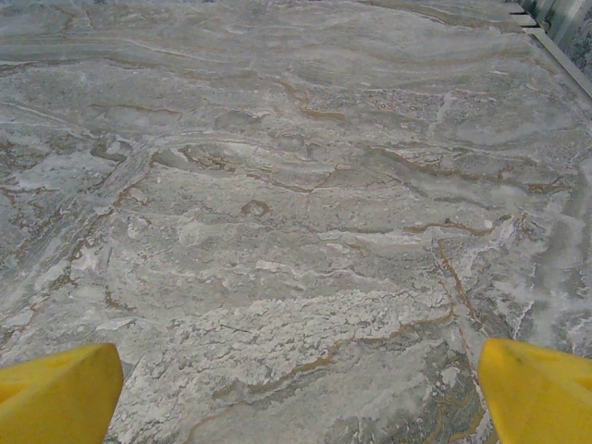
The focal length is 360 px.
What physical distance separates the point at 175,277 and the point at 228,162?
8.0 centimetres

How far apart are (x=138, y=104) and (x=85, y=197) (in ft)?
0.29

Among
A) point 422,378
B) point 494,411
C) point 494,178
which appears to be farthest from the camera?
point 494,178

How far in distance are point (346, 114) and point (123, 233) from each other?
16.0 centimetres

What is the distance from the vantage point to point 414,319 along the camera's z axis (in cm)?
15.9

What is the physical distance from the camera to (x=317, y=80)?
273mm

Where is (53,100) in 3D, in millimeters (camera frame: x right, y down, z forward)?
(-175, -87, 256)

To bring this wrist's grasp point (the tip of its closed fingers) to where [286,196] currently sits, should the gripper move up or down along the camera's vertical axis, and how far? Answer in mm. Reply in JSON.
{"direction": "up", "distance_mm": 50}

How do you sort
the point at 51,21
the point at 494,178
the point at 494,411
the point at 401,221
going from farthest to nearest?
1. the point at 51,21
2. the point at 494,178
3. the point at 401,221
4. the point at 494,411

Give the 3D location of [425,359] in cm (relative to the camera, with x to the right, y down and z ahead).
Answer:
(5.3, 5.7, 14.9)

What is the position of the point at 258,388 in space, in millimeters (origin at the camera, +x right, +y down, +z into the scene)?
(-15, 65, 142)

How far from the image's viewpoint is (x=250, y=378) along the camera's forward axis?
14.4 cm

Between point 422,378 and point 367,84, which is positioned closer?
point 422,378

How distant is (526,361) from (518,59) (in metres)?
0.30

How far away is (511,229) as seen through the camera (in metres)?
0.19

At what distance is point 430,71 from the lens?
0.922 feet

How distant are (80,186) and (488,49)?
32.8cm

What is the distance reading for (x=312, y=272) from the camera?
0.17 meters

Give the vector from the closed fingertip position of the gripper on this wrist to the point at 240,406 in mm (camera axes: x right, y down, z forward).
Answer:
(-23, 35, 45)

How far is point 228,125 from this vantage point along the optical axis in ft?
0.79

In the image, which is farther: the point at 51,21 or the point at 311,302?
the point at 51,21

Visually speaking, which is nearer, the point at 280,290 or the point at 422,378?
the point at 422,378

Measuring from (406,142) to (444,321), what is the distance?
119 millimetres

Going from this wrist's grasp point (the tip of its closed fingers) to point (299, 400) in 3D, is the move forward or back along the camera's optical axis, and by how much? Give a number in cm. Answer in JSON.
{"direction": "forward", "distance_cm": 4.6}

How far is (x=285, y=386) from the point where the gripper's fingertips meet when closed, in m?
0.06

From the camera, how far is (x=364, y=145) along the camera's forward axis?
8.99 inches

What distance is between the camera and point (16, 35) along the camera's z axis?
311mm
